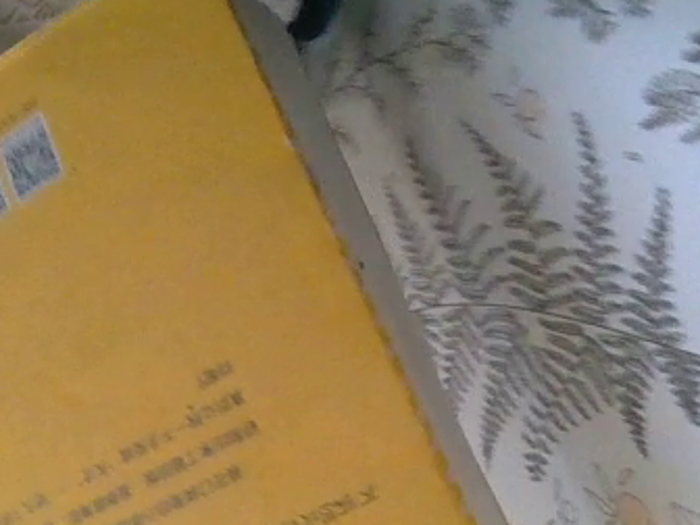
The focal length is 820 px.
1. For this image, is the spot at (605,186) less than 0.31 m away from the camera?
yes
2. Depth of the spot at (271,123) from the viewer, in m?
about 0.170 m
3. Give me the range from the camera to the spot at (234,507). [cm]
about 16.2 cm
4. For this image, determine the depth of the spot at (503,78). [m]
about 0.201 m
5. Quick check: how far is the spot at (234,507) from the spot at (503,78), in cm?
about 11.9 cm
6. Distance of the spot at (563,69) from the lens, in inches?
about 7.2 in
